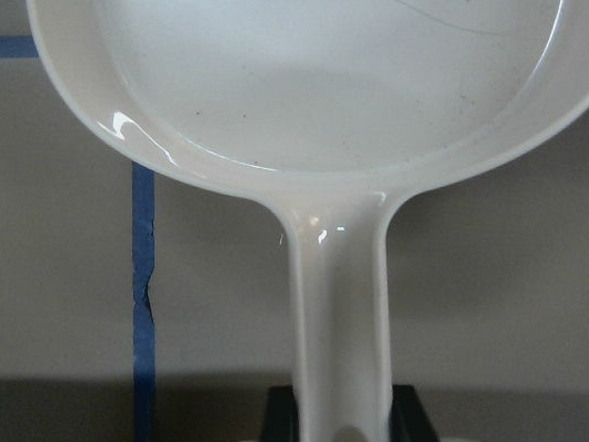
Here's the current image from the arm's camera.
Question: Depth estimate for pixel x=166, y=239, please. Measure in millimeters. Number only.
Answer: 235

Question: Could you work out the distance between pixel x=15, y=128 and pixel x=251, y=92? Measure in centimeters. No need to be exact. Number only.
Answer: 11

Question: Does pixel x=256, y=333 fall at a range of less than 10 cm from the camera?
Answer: nope

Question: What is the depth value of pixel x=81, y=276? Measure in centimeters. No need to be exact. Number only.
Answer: 24

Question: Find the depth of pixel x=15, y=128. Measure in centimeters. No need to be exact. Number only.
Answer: 24

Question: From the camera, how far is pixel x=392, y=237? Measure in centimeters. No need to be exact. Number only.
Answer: 23

